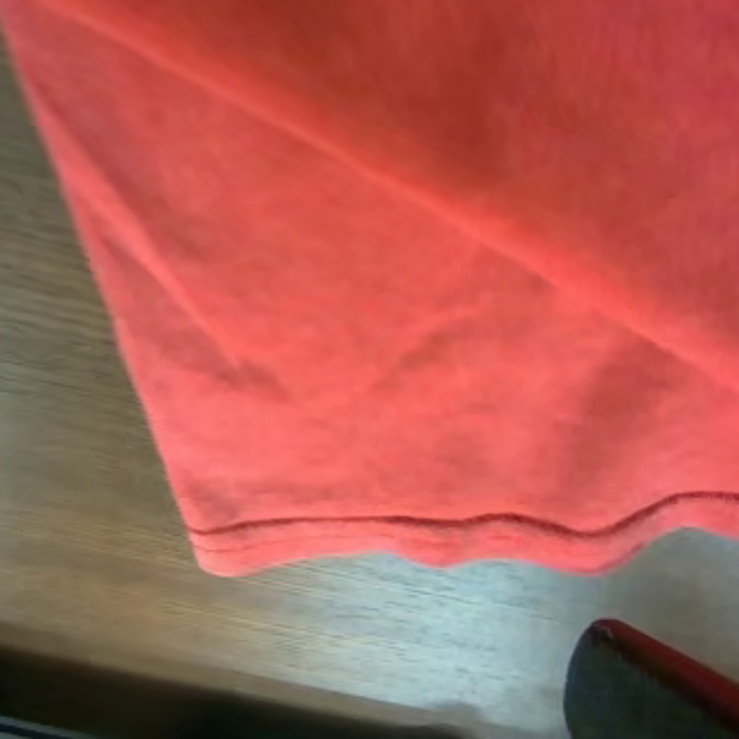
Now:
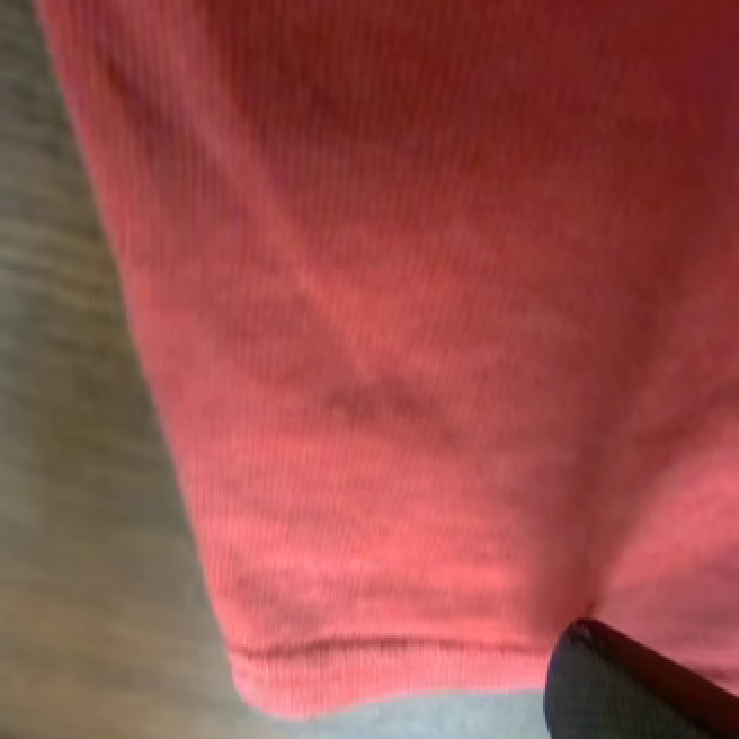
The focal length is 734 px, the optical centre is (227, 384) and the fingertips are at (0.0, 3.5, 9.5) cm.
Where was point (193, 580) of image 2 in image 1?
[167, 490]
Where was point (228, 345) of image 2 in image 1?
[166, 352]
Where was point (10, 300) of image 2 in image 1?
[63, 336]
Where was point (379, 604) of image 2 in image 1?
[271, 497]
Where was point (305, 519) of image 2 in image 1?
[220, 444]
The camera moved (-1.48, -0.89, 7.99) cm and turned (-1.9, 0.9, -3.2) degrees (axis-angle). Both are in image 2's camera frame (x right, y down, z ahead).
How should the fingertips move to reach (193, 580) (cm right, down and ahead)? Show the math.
Match in image 1: (167, 490)
Lens distortion: small
Without the rotation = (167, 490) rotated by (1.9, -0.9, 3.2) degrees = (151, 462)
Shift in y = 462 - 580 = -118 px
Pixels from centre = 462 - 384 = 78 px
Depth = (focal length * move down - pixels from centre * move ahead) / shift = (734 * (-0.89) - 78 * 7.99) / (-118) = (-653.26 - 623.22) / (-118) = -1276.48 / (-118) = 10.8 cm
Right of the camera = (x - centre x) * depth / focal length = (193 - 227) * 10.8 / 734 = -0.5 cm
Down from the camera = (y - centre y) * depth / focal length = (580 - 384) * 10.8 / 734 = 2.9 cm
Offset = (right, down, depth) - fingertips = (-0.5, 2.9, 10.8) - (0.0, 3.5, 9.5) = (-0.5, -0.6, 1.3) cm
Would the fingertips close on that exact spot? maybe
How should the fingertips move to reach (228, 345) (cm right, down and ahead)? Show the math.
Match in image 1: (166, 352)
Lens distortion: small
Without the rotation = (166, 352) rotated by (1.9, -0.9, 3.2) degrees = (157, 324)
Shift in x = 157 - 228 = -71 px
Pixels from centre = 157 - 227 = -70 px
Depth = (focal length * move right - pixels from centre * move ahead) / shift = (734 * (-1.48) - (-70) * 7.99) / (-71) = (-1086.32 - (-559.3)) / (-71) = -527.02 / (-71) = 7.4 cm
Right of the camera = (x - centre x) * depth / focal length = (228 - 227) * 7.4 / 734 = 0.0 cm
Down from the camera = (y - centre y) * depth / focal length = (345 - 384) * 7.4 / 734 = -0.4 cm
Offset = (right, down, depth) - fingertips = (0.0, -0.4, 7.4) - (0.0, 3.5, 9.5) = (0.0, -3.9, -2.1) cm
Would the fingertips close on that exact spot? no
